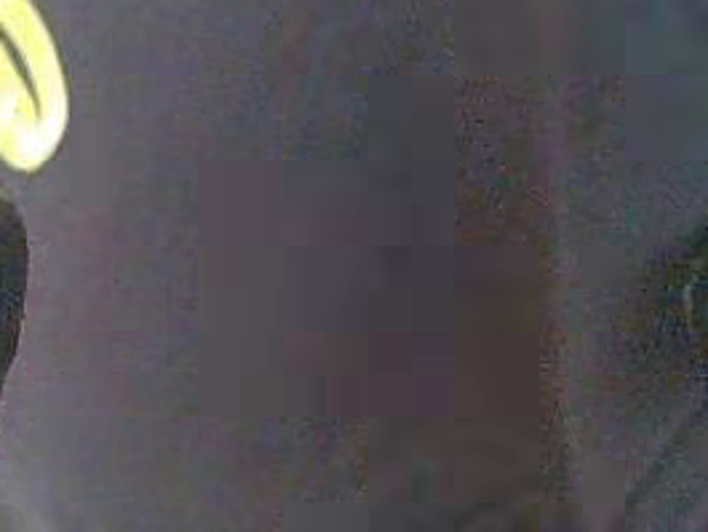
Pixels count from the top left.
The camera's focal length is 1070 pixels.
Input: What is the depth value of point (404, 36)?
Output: That's 10.0cm.
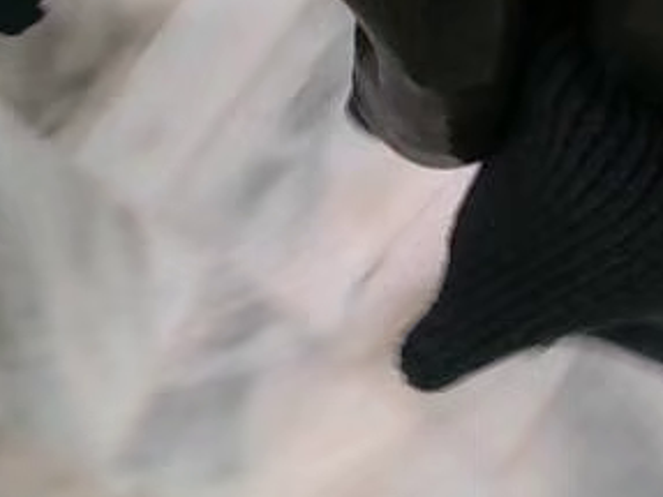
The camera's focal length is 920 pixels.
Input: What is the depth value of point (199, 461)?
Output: That's 91.9cm.
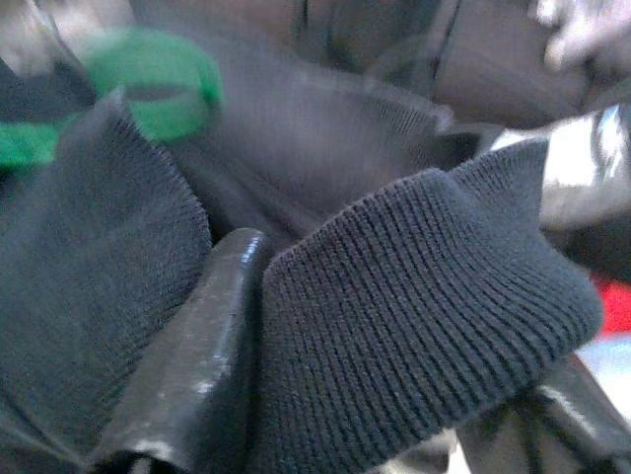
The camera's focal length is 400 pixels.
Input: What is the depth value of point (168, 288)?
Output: That's 8.0cm.
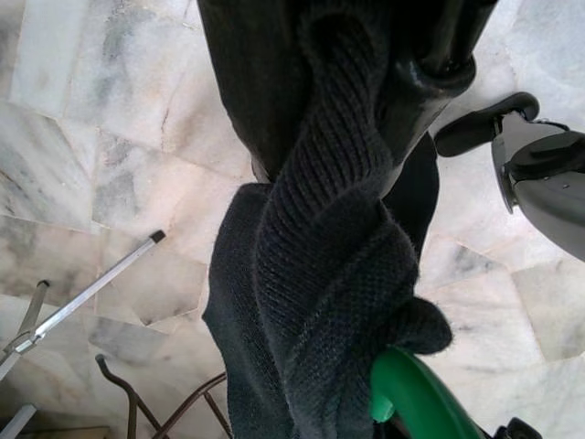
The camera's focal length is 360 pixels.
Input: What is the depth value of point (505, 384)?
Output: That's 100.2cm.
